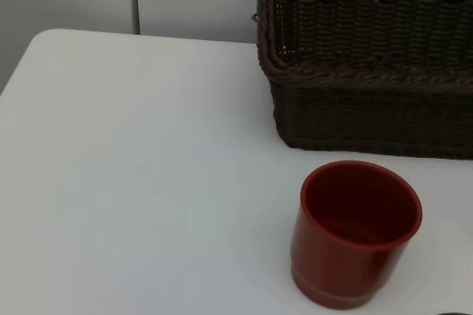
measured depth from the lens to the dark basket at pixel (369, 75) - 17 in
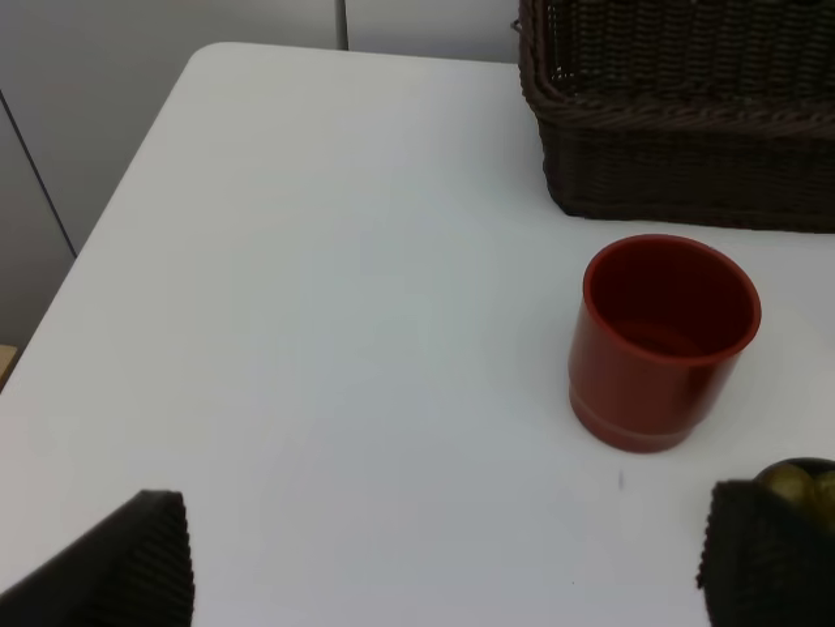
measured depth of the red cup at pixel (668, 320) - 17 in
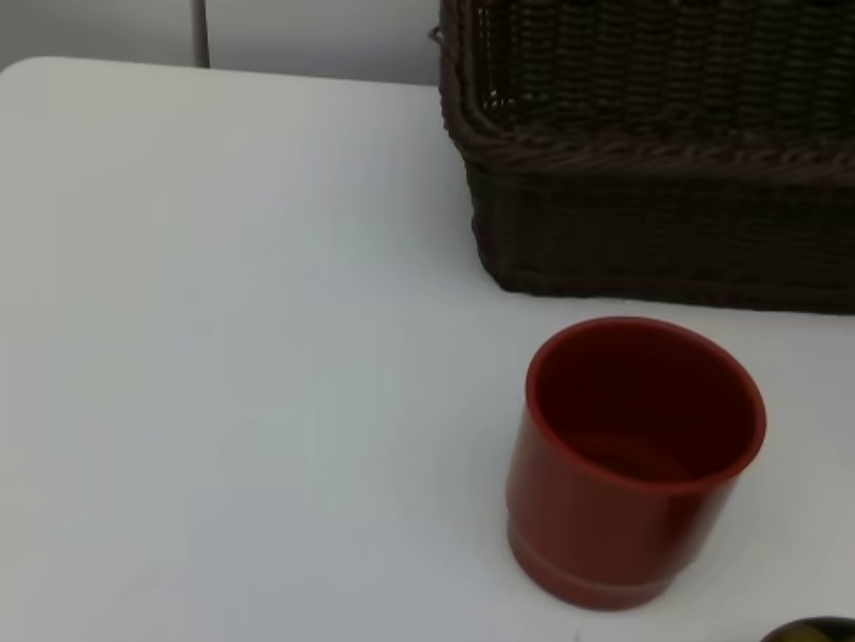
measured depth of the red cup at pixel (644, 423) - 17 in
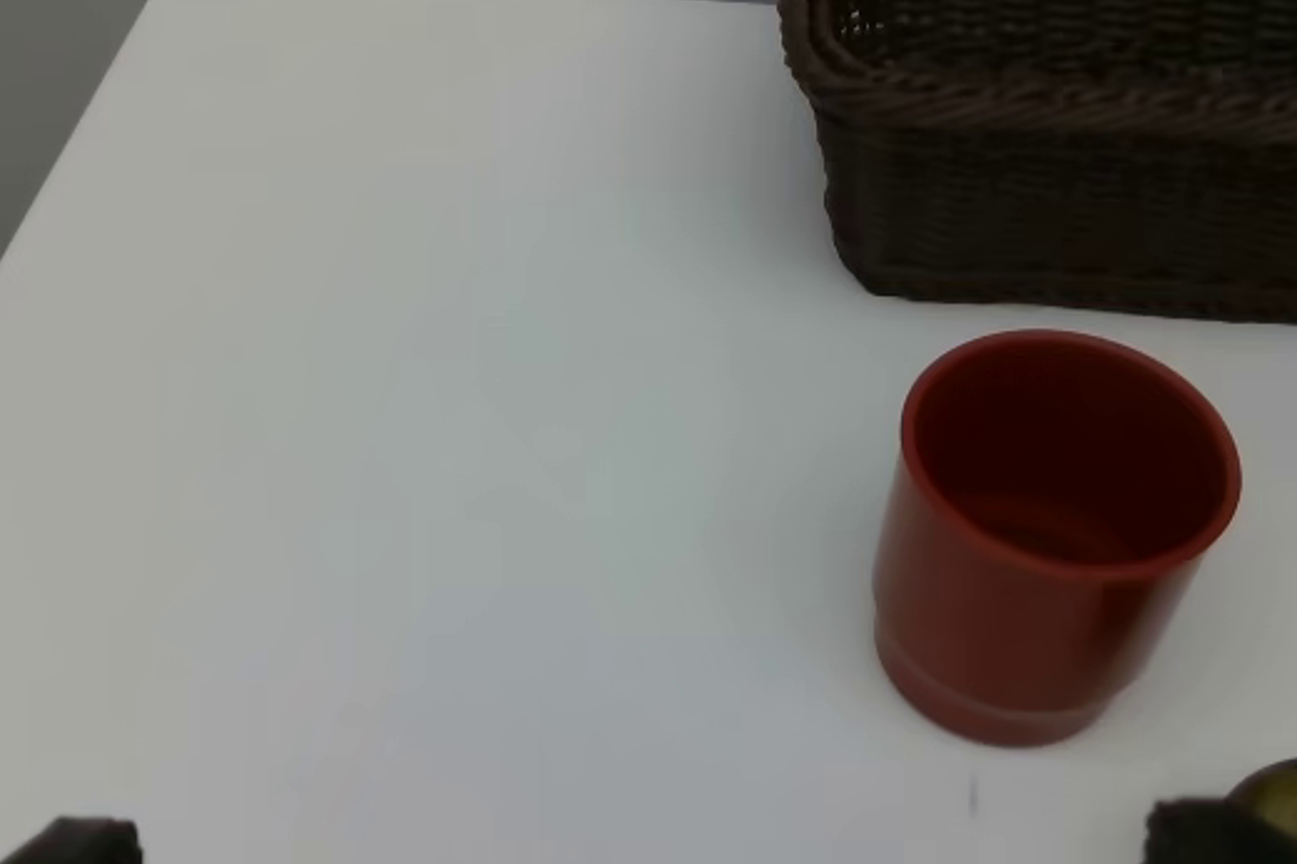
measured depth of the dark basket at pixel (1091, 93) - 17 in
